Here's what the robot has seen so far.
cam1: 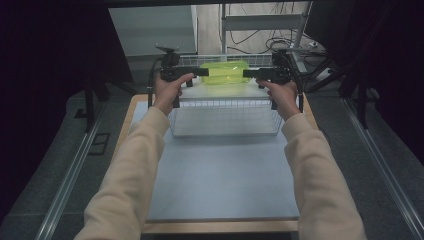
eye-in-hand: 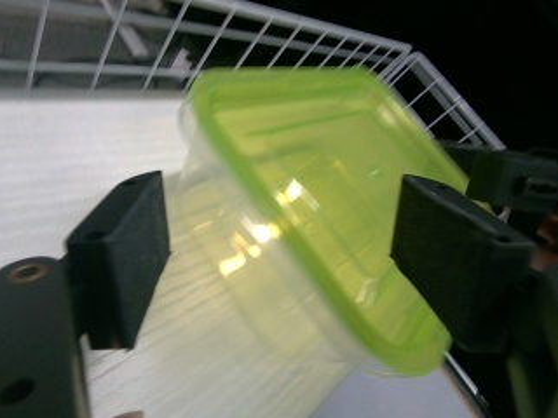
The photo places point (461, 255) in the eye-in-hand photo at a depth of 0.084 meters.
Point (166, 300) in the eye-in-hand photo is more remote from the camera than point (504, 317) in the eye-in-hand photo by 0.252 meters.
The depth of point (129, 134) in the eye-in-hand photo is 0.409 meters.
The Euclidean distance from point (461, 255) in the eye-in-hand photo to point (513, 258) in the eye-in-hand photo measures 0.011 meters.
